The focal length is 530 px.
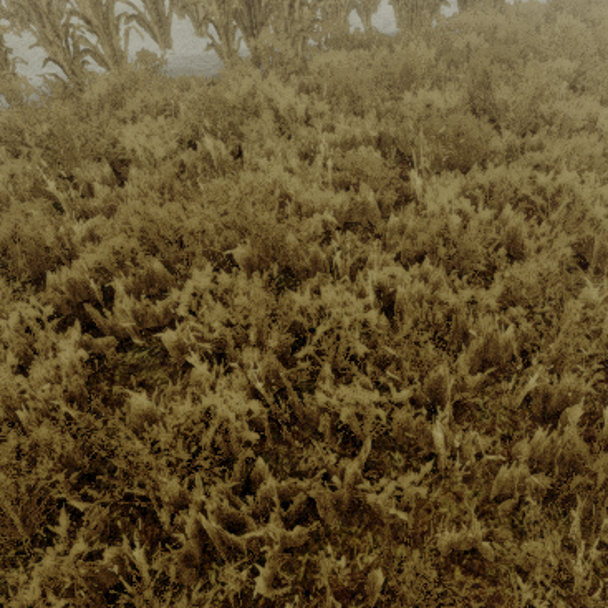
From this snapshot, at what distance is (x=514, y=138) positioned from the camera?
207 inches

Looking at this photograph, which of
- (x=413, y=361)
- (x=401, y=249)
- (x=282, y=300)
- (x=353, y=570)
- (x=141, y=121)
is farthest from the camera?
(x=141, y=121)

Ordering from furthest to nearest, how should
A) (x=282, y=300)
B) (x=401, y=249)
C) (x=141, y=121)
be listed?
(x=141, y=121) → (x=401, y=249) → (x=282, y=300)

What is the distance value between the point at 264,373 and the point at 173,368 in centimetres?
78

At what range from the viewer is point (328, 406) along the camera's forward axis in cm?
324

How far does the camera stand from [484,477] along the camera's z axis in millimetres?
3006

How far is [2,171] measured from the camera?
16.5 feet

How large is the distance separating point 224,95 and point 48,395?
3.36m

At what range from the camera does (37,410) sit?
3347 mm

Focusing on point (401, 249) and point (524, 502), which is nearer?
point (524, 502)

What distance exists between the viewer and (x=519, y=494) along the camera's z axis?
2.89 meters

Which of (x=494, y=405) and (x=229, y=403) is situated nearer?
(x=229, y=403)

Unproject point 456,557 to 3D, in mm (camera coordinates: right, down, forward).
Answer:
(786, 1265, 2750)

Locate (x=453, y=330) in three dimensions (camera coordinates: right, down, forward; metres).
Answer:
(1.04, 0.17, 3.57)

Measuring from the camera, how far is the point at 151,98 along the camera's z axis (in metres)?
5.80

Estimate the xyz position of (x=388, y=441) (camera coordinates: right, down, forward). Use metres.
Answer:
(0.52, 0.81, 3.23)

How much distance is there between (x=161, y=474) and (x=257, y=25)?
6.68 m

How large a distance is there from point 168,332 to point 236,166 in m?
2.34

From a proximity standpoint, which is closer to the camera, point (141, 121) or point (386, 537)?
point (386, 537)

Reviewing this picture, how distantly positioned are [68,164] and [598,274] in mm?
4999

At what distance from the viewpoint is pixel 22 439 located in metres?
2.94

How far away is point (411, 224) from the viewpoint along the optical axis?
13.6 feet

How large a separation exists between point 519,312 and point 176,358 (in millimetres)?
2308
